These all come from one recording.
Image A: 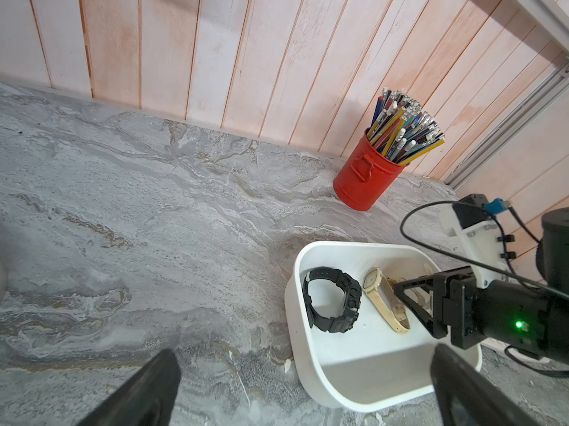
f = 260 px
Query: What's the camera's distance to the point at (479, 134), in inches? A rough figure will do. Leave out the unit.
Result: 25
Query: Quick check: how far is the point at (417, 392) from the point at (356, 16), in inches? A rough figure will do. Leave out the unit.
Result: 19
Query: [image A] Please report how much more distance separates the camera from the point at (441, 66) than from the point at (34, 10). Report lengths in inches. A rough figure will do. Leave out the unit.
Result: 6
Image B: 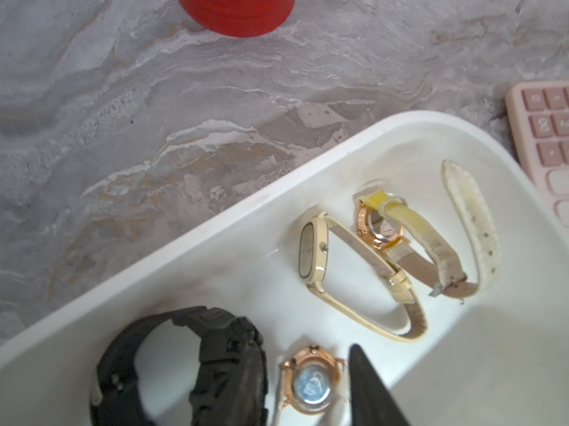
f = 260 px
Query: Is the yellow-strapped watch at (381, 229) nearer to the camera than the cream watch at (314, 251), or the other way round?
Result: cream watch
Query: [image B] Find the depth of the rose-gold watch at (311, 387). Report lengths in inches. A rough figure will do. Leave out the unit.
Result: 5
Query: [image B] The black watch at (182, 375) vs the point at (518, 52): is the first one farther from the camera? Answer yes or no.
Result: no
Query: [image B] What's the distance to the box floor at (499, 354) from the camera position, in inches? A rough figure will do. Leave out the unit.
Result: 5
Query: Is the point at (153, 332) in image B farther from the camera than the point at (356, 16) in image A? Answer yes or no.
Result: no
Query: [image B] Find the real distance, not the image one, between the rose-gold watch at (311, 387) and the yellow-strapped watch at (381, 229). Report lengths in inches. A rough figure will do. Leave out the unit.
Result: 4
